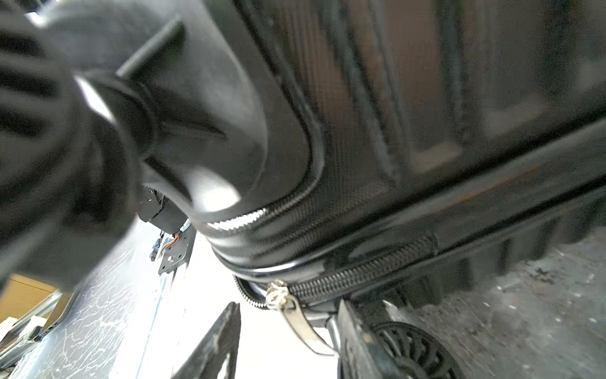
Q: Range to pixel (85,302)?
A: Approximately 50.7 centimeters.
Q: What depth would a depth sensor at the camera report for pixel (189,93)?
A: That's 6.2 centimeters.
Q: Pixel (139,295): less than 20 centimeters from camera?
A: No
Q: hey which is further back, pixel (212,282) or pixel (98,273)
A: The more distant is pixel (98,273).
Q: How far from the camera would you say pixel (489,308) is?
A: Depth: 13.3 centimeters.
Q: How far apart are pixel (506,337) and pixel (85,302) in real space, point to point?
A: Just about 75.2 centimeters.
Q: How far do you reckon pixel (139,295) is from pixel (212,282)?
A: The distance is about 20.0 centimeters.
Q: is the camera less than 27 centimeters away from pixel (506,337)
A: Yes
